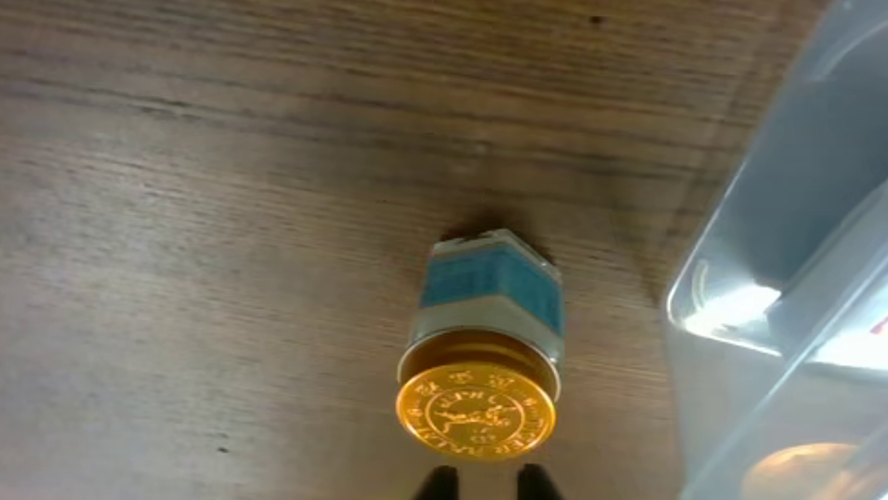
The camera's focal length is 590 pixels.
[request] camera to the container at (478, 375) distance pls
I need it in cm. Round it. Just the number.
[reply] 13
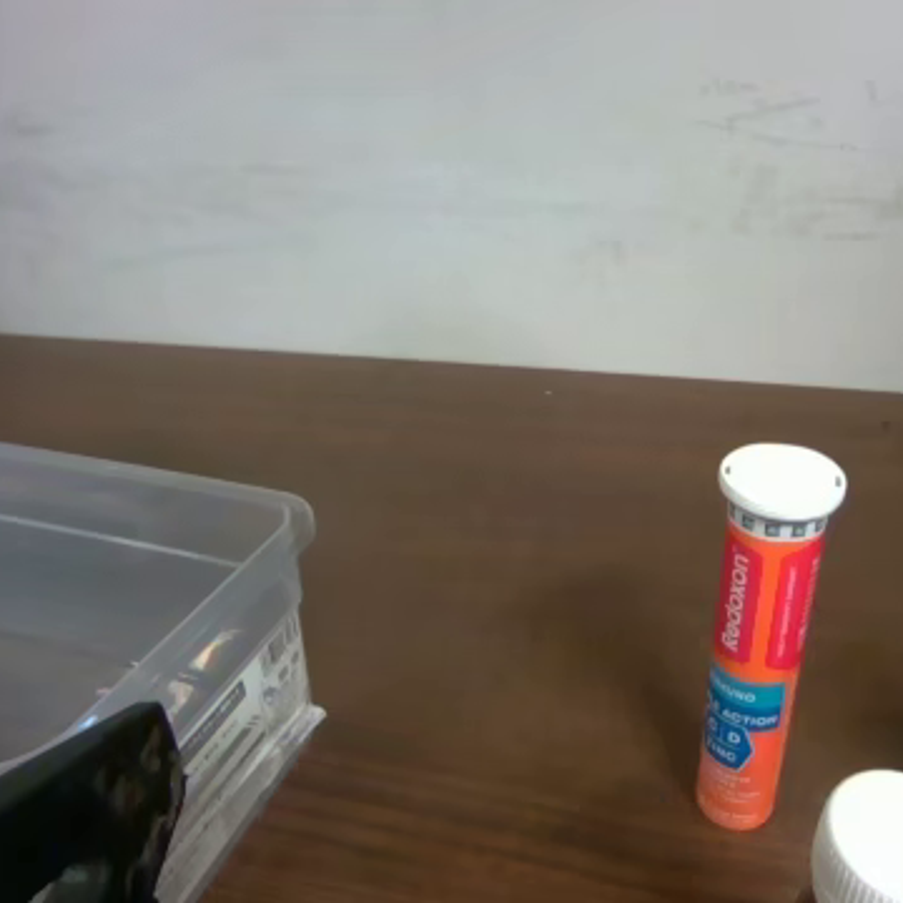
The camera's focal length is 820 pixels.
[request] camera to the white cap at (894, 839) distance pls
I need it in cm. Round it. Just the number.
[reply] 15
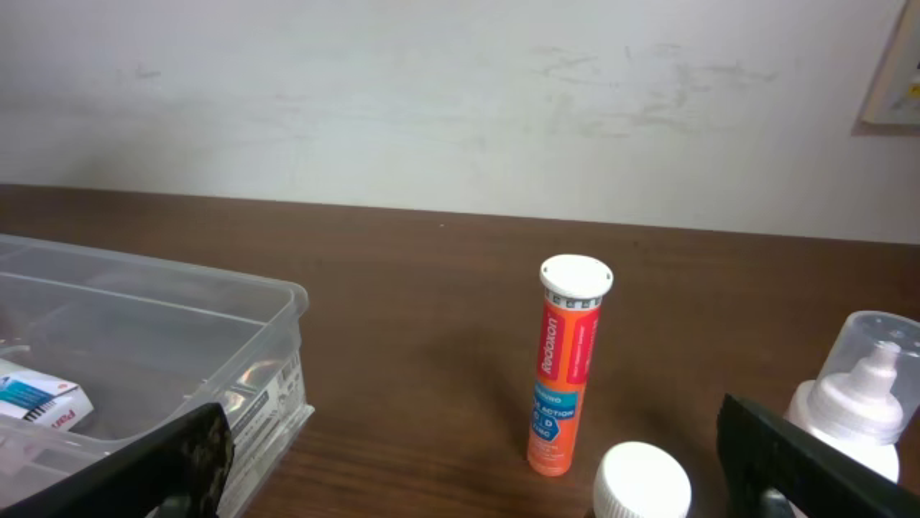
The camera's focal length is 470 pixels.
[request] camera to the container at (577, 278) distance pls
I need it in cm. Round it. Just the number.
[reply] 22
